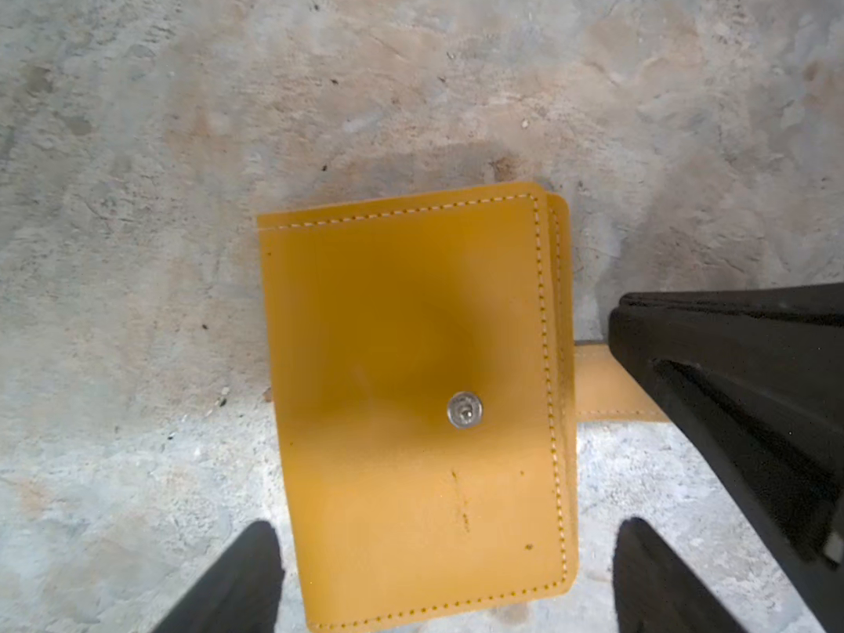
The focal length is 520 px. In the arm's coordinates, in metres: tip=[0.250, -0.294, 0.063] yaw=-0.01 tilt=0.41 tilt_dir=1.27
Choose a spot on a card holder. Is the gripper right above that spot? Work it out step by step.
Card holder: pixel (418, 396)
Where the gripper would land: (434, 449)
Offset right in the picture: about -0.004 m
Offset up in the picture: about 0.012 m
Picture right, in the arm's axes = (cos(yaw), sin(yaw)) = (cos(-0.01), sin(-0.01)) = (1.000, -0.010)
Picture up, in the arm's axes = (-sin(yaw), cos(yaw)) = (0.010, 1.000)
Move = offset right * picture right + offset up * picture up = -0.004 * (1.000, -0.010) + 0.012 * (0.010, 1.000) = (-0.004, 0.012) m
Target = tip + move = (0.250, -0.294) + (-0.004, 0.012) = (0.246, -0.282) m
Distance to move = sqrt((-0.004)^2 + 0.012^2) = 0.013 m
Lined up (within 0.02 m)? 0.013 < 0.02, so yes
